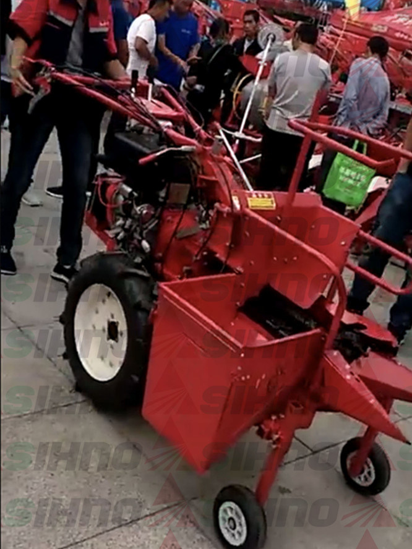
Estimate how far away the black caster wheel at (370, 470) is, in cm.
163.4
